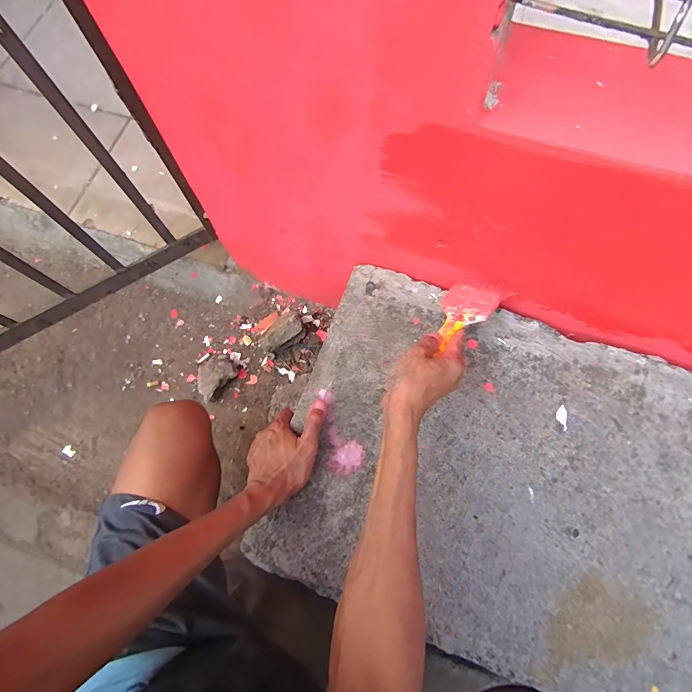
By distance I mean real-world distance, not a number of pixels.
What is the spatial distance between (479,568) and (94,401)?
0.756 metres

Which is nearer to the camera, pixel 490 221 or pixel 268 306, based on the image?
pixel 490 221

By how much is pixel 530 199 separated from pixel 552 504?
0.340 m

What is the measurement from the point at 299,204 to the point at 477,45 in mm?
287

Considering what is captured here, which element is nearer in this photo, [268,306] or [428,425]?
[428,425]

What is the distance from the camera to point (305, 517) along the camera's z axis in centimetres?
44.5

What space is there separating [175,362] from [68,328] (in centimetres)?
25.1

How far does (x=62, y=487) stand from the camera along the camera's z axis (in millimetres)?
721

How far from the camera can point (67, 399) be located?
30.86 inches

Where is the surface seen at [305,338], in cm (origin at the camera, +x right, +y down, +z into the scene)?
(-8.3, -1.5, 77.9)

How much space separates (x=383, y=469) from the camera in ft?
1.187

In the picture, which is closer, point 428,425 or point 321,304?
point 428,425

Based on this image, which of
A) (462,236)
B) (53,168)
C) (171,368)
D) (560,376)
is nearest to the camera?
(462,236)

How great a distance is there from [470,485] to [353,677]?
231 mm

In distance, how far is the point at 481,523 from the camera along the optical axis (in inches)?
17.30

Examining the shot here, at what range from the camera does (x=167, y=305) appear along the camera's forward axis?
0.817 meters

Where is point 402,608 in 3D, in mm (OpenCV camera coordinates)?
(45, 211, 307)

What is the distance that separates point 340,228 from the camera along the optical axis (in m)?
0.503

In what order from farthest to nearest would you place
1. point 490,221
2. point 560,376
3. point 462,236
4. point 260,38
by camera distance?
point 560,376
point 462,236
point 490,221
point 260,38

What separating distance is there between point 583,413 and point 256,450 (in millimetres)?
410

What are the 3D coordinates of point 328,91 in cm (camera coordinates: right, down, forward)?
(-1.6, -22.2, 33.4)

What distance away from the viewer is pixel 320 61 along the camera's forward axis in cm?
31.3

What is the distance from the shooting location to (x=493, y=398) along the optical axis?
19.02 inches
